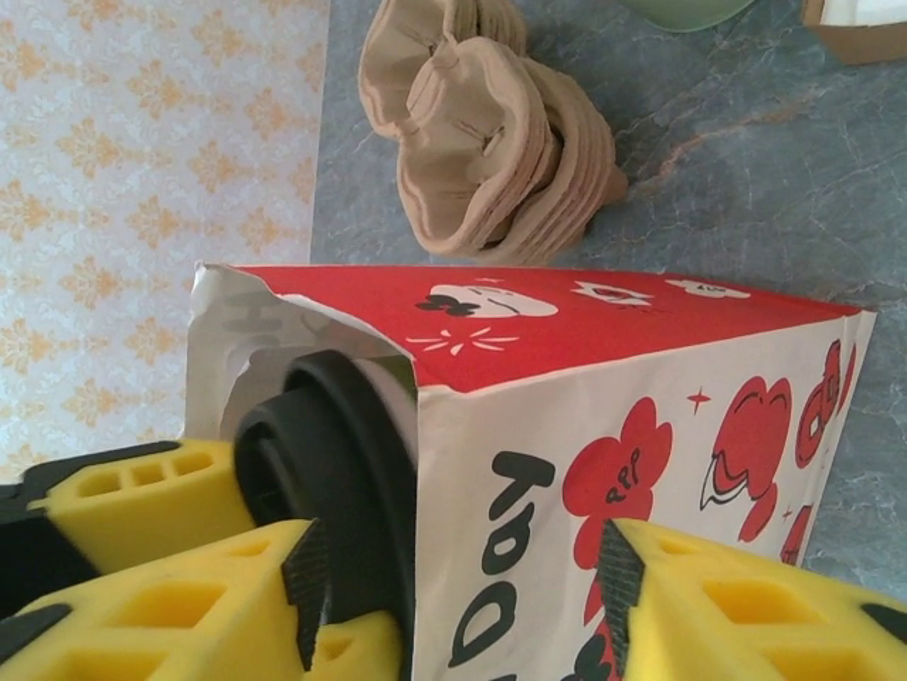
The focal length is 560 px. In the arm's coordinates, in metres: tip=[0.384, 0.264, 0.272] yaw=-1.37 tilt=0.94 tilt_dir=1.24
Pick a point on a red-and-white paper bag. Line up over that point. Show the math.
Red-and-white paper bag: pixel (587, 397)
Spot straight below the gripper: (876, 399)
Error right in the image ≈ -0.003 m
Error up in the image ≈ 0.021 m
Image right, in the arm's axes = (cos(yaw), sin(yaw)) = (cos(-1.37), sin(-1.37)) = (0.199, -0.980)
Image up, in the arm's axes = (-sin(yaw), cos(yaw)) = (0.980, 0.199)
Move = error right × image right + error up × image up = -0.003 × (0.199, -0.980) + 0.021 × (0.980, 0.199) = (0.020, 0.007) m
Goal = tip + move = (0.384, 0.264) + (0.020, 0.007) = (0.404, 0.271) m
Distance to move = √(0.020² + 0.007²) = 0.021 m
Lined up before moving (within 0.02 m)? 0.021 ≥ 0.02, so no
